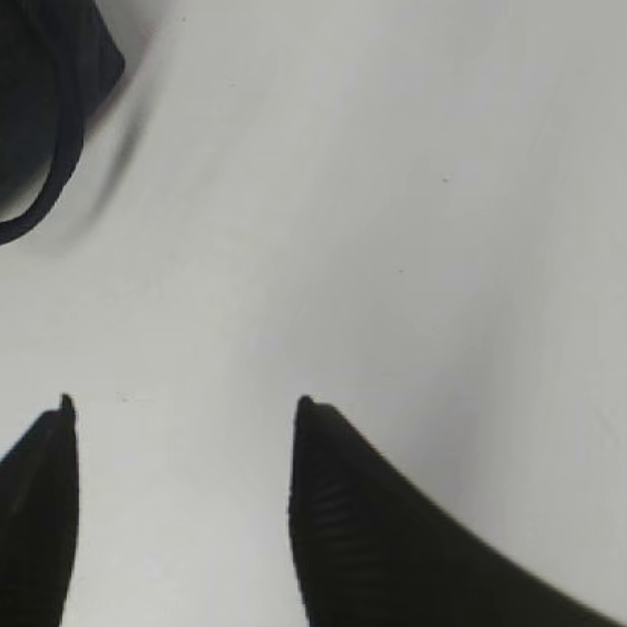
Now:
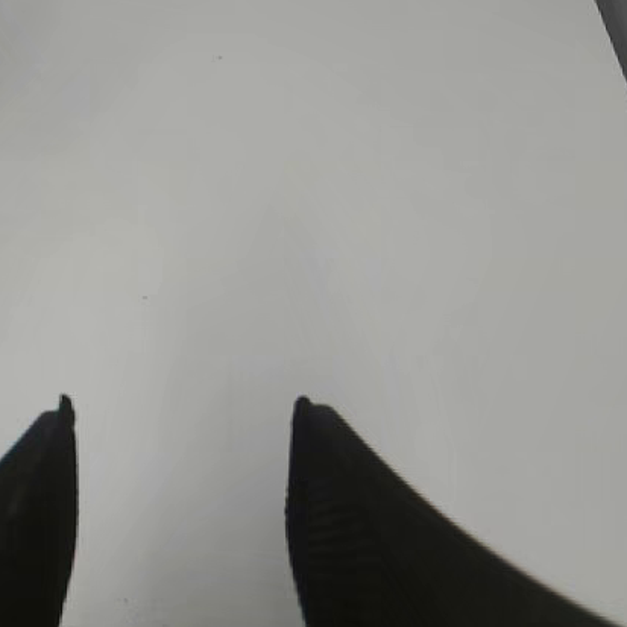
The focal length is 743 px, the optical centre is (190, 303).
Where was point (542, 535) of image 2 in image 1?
out of view
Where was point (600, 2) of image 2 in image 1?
out of view
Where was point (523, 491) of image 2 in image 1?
out of view
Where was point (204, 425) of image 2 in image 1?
hidden
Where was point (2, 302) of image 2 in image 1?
[185, 423]
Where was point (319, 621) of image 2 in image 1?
on the gripper
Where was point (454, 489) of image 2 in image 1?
out of view
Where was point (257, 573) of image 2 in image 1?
out of view
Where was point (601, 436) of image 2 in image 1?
out of view
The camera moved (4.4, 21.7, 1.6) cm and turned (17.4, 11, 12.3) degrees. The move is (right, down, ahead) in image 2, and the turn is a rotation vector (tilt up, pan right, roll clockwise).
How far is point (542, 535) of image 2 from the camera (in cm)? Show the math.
In image 1: out of view, so can't triangulate
Estimated depth ≈ 34.1 cm
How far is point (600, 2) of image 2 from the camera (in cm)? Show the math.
In image 1: out of view, so can't triangulate
Estimated depth ≈ 58.7 cm
